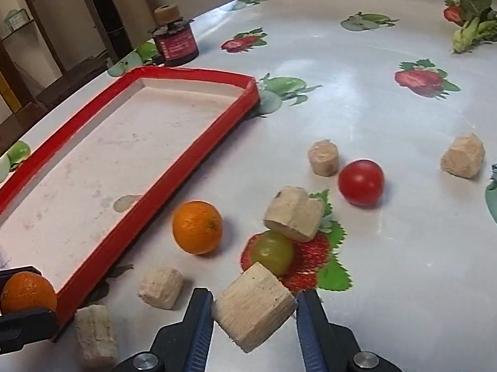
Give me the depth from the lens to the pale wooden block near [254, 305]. about 4.6 inches
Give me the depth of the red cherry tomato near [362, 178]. about 8.4 inches
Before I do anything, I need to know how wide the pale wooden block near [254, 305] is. about 1.0 inches
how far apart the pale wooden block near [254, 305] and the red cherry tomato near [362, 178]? about 5.2 inches
